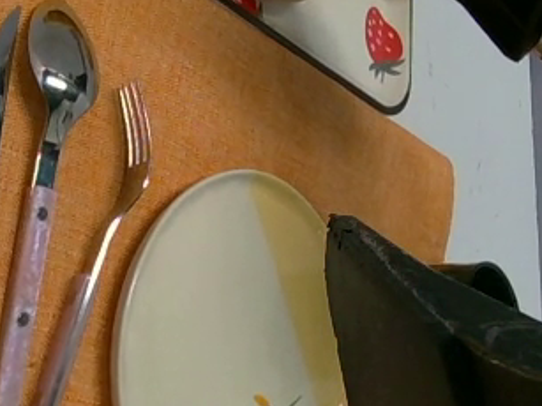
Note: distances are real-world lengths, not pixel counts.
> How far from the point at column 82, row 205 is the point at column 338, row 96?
From the point at column 338, row 96 to the point at column 82, row 205 it is 9.2 in.
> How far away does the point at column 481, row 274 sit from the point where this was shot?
The distance from the camera to the point at column 481, row 274 is 19.0 in.
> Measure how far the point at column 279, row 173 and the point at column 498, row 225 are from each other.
The straight-line distance between the point at column 279, row 173 and the point at column 498, row 225 is 15.4 in.
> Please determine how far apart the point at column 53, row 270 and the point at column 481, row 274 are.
The point at column 53, row 270 and the point at column 481, row 274 sit about 11.6 in from each other.
